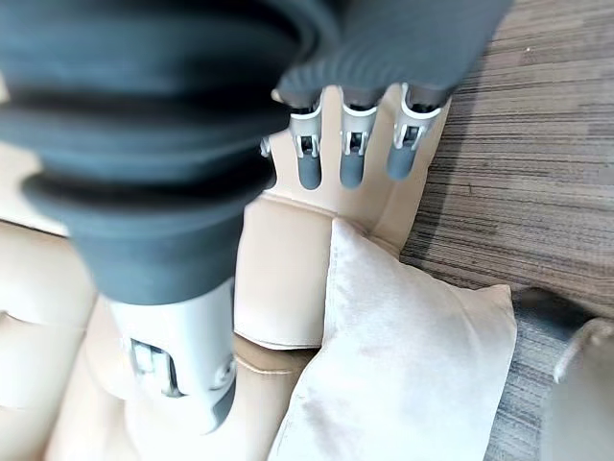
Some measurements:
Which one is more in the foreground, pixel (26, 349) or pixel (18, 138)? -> Pixel (18, 138).
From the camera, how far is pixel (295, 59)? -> ~6.4 centimeters.
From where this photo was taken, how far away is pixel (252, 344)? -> ~41.7 centimeters.
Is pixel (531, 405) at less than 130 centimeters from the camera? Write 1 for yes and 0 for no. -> 1
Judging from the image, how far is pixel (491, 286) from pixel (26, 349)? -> ~102.9 centimeters.
